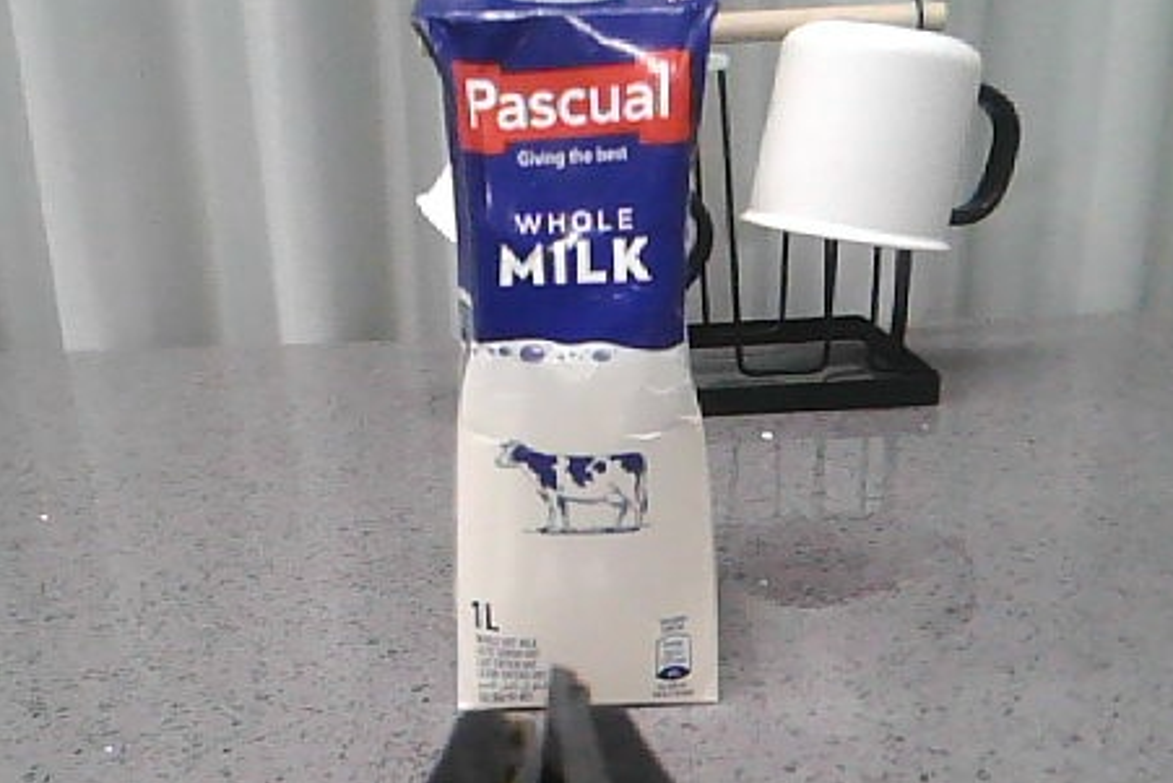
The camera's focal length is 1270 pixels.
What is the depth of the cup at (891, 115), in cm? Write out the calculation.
Physical span ≈ 8.7 cm
Edge pixels: (871, 242), (906, 29)
Span in the image = √((906 - 871)² + (242 - 29)²) = 216 px
Distance = focal length × physical span / span in the image = 1270 × 8.7 / 216 = 51.2 cm
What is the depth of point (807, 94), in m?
0.55
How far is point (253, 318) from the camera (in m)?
0.79
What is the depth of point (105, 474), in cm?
57.1
